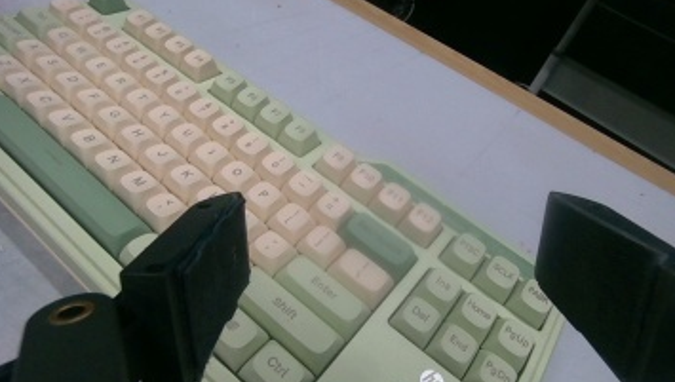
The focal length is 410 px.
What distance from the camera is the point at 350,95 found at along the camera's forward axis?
0.349m

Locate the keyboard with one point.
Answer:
[246,194]

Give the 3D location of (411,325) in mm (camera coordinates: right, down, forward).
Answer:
(32, 57, 171)

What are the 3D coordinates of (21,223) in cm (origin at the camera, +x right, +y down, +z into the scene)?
(-14.4, 1.5, 19.5)

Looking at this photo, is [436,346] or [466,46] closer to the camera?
[436,346]

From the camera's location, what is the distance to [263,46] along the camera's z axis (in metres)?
0.372

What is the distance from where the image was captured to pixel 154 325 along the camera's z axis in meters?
0.067

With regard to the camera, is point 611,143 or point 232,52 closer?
point 232,52

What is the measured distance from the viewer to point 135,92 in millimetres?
237

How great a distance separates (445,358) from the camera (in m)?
0.166

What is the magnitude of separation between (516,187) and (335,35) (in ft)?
0.772

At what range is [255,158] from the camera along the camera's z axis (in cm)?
22.0

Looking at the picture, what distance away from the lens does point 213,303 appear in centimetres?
7.9

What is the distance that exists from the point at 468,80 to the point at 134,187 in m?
0.340

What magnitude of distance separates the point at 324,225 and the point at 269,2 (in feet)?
1.067

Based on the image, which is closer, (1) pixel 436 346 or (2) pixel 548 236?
(2) pixel 548 236

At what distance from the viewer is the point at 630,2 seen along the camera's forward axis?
125.8cm

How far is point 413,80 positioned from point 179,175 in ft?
0.847
